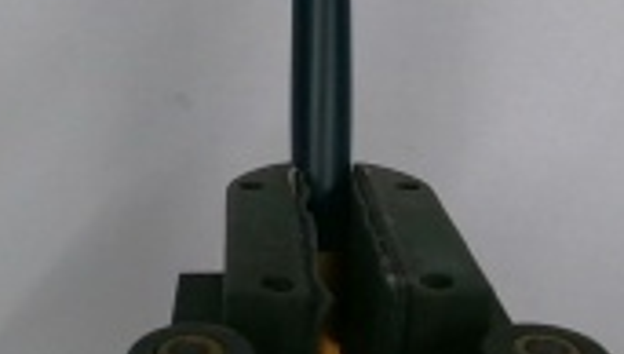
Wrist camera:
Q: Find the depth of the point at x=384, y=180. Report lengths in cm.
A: It's 9.8cm away.
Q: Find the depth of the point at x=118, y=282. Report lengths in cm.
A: It's 14.9cm away.
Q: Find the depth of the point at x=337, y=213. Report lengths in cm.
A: It's 9.5cm away.
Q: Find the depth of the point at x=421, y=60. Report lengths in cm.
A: It's 15.4cm away.
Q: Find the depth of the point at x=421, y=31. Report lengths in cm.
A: It's 15.5cm away.
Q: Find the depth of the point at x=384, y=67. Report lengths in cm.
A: It's 15.4cm away.
